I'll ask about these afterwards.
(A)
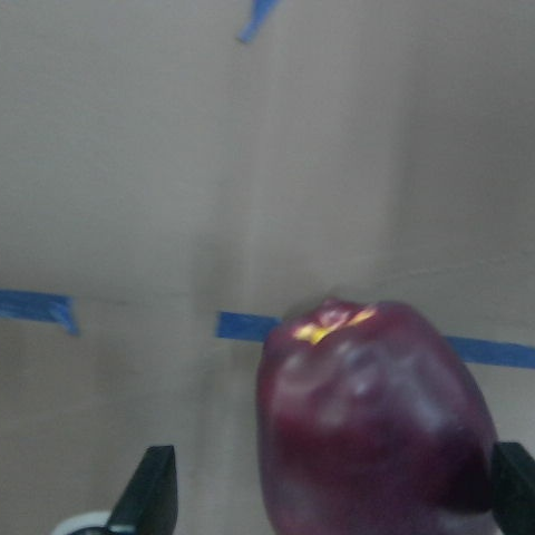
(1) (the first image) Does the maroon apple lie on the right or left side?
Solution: Right.
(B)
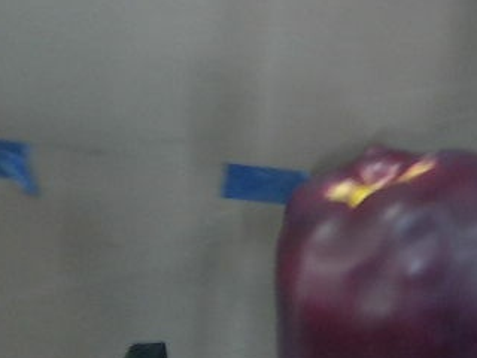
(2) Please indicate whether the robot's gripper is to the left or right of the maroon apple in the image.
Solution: Left.
